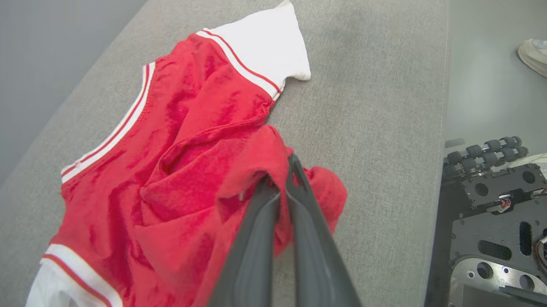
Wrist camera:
depth reading for the point at <101, 241> ... 17 cm
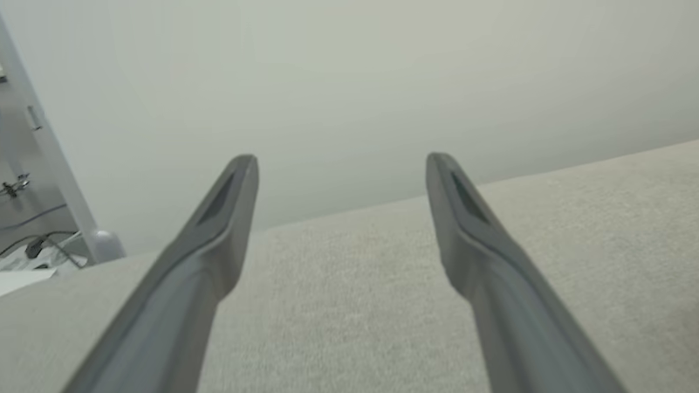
depth reading for the point at <576, 135> ... 65 cm
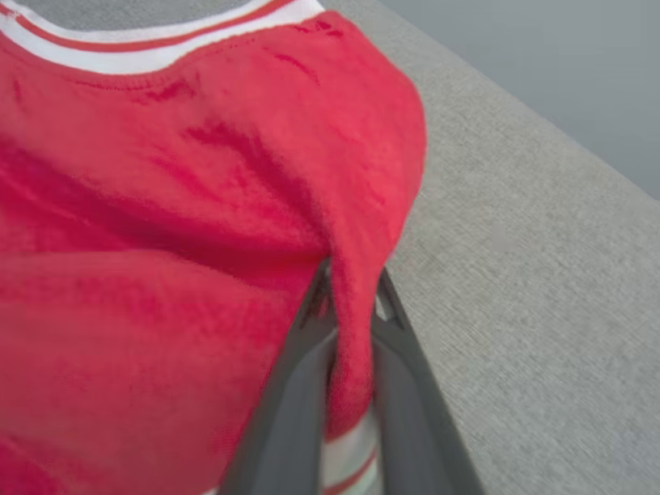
depth reading for the point at <123, 68> ... 20 cm
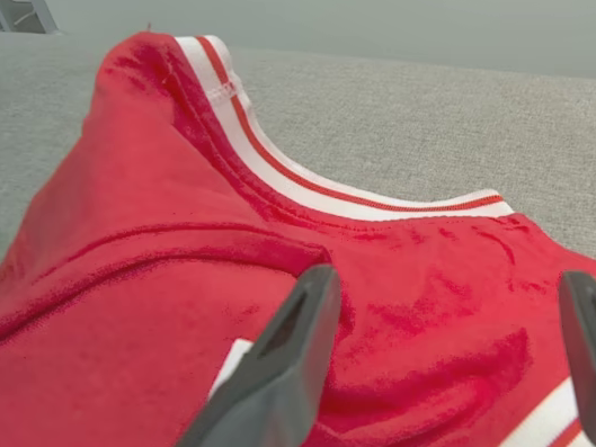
depth reading for the point at <460, 178> ... 25 cm
